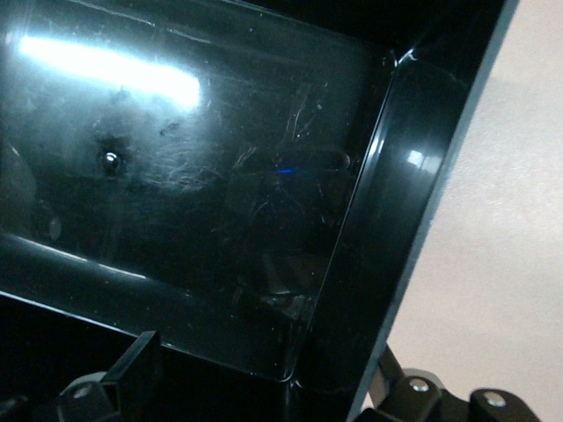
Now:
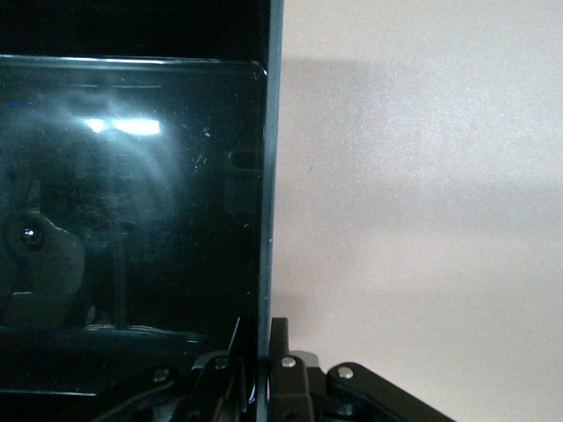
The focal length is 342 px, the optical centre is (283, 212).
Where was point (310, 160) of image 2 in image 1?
hidden
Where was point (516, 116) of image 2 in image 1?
out of view
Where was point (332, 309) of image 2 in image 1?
hidden
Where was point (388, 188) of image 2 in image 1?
[460, 208]
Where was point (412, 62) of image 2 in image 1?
[521, 92]
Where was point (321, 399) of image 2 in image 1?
on the gripper
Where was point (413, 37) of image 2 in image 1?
[531, 67]
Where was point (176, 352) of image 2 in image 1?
[206, 311]
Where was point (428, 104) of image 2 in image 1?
[524, 137]
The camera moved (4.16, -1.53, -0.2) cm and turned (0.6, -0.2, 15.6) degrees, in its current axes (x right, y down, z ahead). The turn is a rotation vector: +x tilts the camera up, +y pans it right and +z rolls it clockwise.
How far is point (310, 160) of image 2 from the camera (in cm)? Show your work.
In image 1: hidden, so can't triangulate
Estimated depth ≈ 21.6 cm
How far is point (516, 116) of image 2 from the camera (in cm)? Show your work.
In image 1: out of view, so can't triangulate
Estimated depth ≈ 20.8 cm
